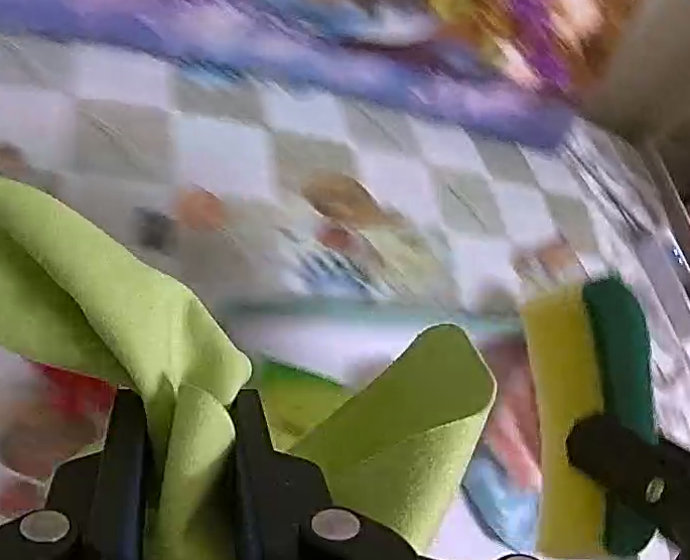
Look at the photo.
**depth from camera for the surface at [240, 125]
[inches]**
Along the camera's viewing axis, the surface at [240, 125] is 15.7 inches out.

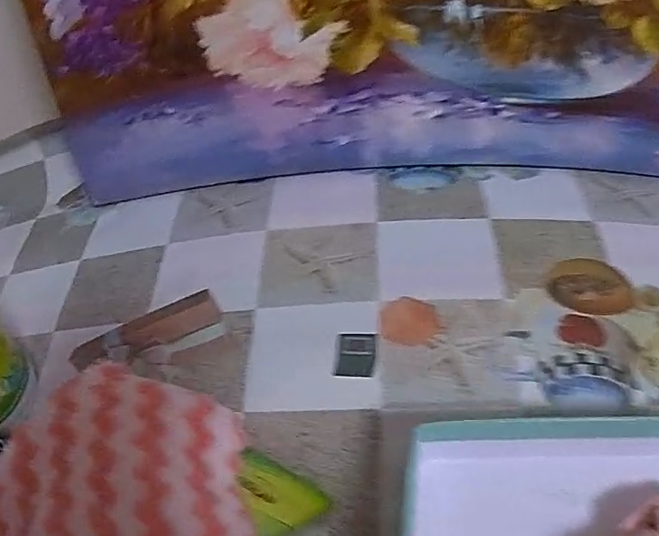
**depth from camera for the surface at [262, 192]
[inches]**
Along the camera's viewing axis, the surface at [262, 192] is 14.5 inches out.

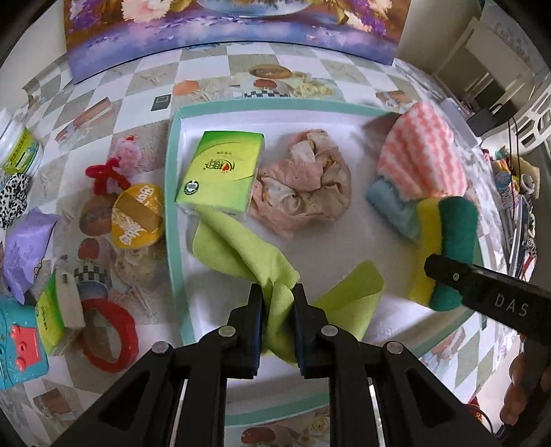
**depth from camera for the surface at [239, 103]
[inches]**
Along the camera's viewing axis, the surface at [239, 103] is 6.2 inches out.

